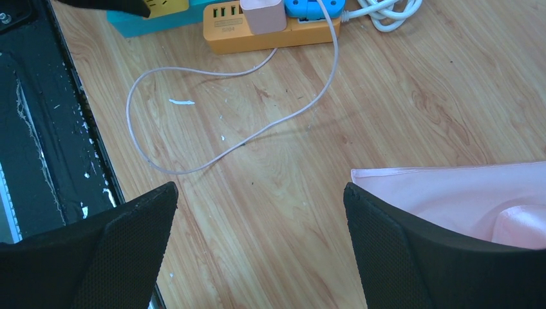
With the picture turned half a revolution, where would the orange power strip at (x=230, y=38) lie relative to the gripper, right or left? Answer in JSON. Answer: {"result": "right"}
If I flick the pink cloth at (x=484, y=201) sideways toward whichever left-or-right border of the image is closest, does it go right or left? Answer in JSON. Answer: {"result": "right"}
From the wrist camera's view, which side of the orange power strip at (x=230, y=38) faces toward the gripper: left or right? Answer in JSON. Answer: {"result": "right"}
